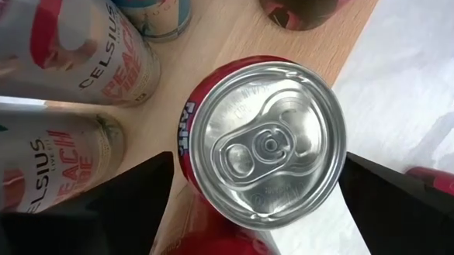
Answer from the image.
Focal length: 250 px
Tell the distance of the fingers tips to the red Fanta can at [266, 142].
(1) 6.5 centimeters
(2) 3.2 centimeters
(2) 3.2 centimeters
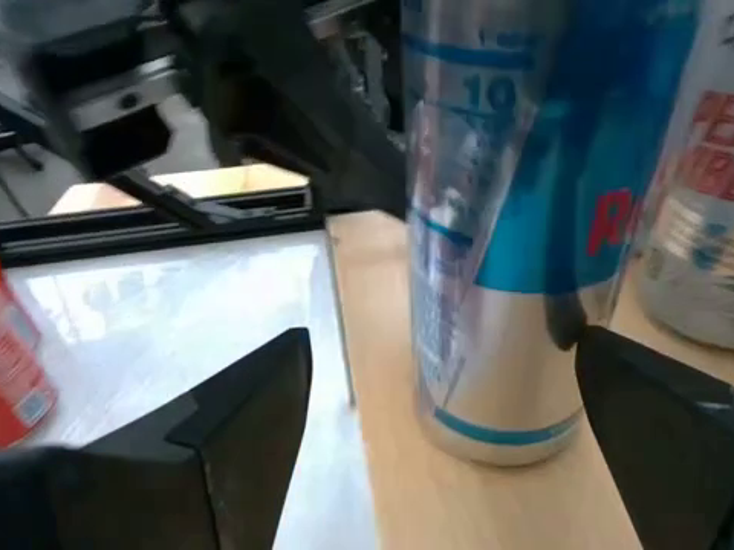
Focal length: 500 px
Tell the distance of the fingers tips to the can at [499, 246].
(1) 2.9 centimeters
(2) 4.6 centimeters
(1) 2.9 centimeters
